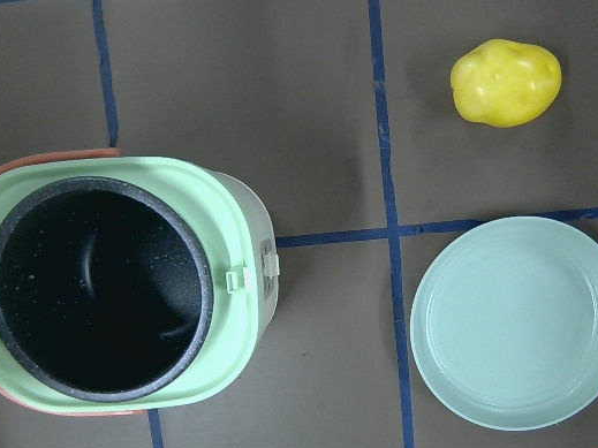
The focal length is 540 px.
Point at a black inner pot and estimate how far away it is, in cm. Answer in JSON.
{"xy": [99, 287], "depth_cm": 44.0}
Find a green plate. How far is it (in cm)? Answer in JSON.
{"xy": [521, 316], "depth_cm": 50.6}
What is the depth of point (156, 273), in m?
0.451
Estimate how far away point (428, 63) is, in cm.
48.1
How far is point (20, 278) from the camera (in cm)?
34.7
